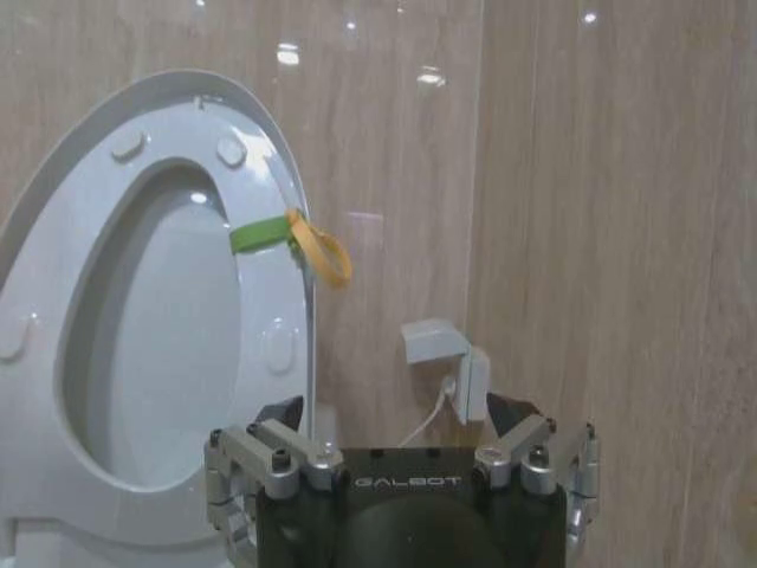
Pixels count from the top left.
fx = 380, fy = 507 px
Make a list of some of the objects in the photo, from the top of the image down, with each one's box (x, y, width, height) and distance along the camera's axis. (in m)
white toilet: [0, 71, 315, 497]; 0.496 m
green and yellow strap: [231, 208, 121, 81]; 0.458 m

